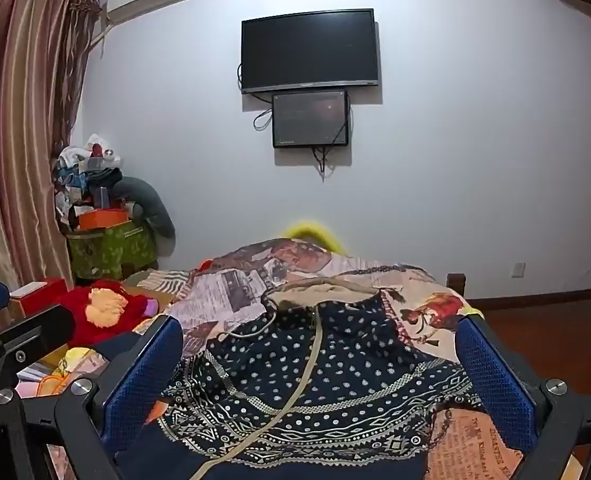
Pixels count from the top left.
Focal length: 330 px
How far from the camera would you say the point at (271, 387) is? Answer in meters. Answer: 0.52 meters.
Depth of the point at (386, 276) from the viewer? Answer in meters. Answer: 0.90 meters.
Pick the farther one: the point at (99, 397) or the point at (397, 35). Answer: The point at (397, 35).
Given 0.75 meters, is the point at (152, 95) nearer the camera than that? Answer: No.
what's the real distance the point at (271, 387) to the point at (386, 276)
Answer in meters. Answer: 0.51 meters.
